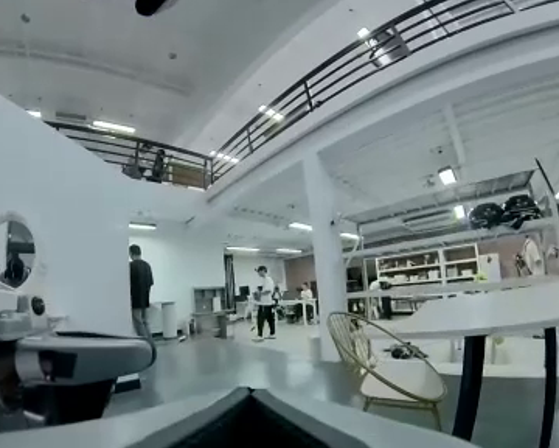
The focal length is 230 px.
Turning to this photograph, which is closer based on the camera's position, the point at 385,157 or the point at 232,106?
the point at 385,157

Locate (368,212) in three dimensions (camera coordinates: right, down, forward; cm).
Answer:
(85.8, -12.8, 226.4)

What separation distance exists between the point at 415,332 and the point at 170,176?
4300 mm

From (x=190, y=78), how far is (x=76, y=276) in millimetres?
4643

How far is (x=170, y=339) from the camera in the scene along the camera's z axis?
3.617 metres

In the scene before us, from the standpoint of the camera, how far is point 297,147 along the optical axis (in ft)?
8.855

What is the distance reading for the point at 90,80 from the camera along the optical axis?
12.382 ft

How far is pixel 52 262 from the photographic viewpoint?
129.8 cm

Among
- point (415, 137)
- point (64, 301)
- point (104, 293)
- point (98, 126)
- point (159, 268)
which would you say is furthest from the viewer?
point (98, 126)

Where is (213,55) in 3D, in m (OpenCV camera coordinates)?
(-1.139, -3.256, 4.061)

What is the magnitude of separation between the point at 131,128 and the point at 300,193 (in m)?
4.800

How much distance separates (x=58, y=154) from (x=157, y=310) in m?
3.333

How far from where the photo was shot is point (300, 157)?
2666 mm

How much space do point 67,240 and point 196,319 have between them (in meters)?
3.431

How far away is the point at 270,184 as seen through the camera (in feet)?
10.614

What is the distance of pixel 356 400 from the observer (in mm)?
1255

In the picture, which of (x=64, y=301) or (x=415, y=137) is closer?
(x=64, y=301)

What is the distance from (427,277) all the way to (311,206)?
391.7 cm

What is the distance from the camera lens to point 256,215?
4.567 metres

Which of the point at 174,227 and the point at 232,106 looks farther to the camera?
the point at 232,106

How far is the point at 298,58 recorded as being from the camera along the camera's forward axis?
15.036 feet

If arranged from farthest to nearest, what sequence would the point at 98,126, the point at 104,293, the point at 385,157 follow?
the point at 98,126 → the point at 385,157 → the point at 104,293

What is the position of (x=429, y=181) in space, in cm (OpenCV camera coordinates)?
(214.9, -67.5, 321.8)
